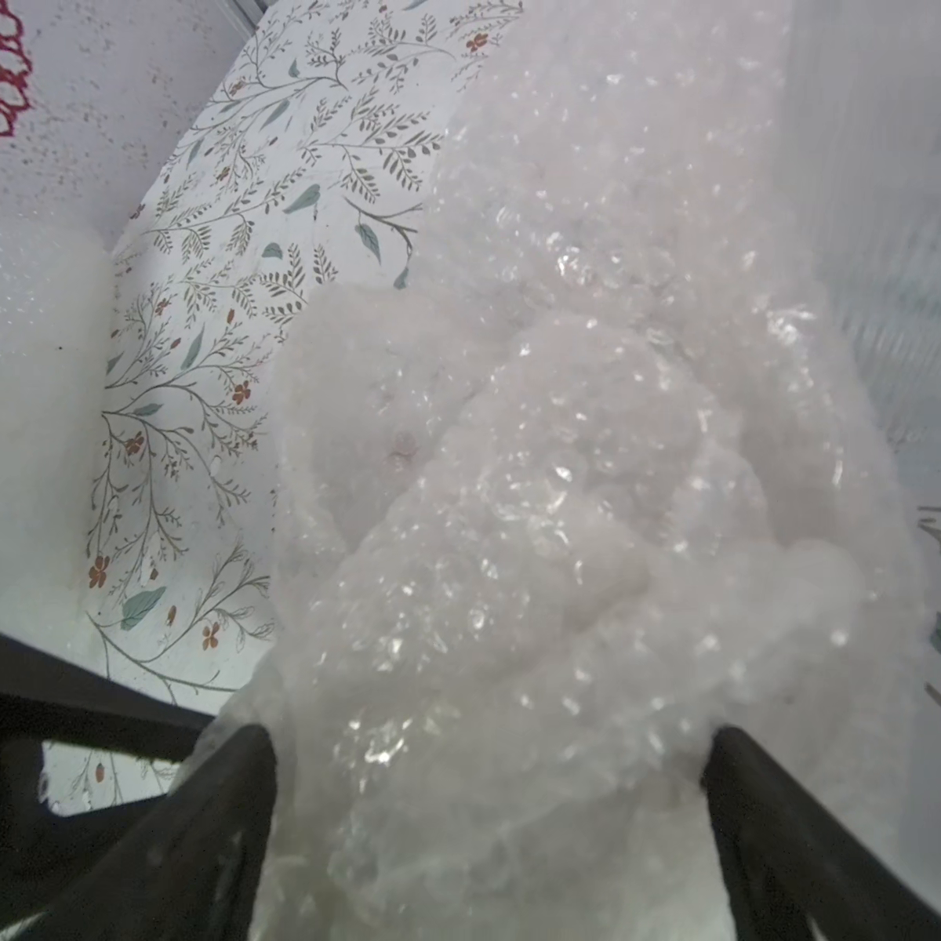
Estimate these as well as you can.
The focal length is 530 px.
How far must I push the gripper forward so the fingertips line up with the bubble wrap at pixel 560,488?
Close to 2.7 centimeters.
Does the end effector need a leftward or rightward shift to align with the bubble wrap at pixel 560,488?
From what I can see, right.
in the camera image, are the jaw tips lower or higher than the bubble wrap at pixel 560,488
The jaw tips are lower in the camera image.
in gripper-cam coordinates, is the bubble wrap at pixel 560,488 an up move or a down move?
Up, as the camera sees it.
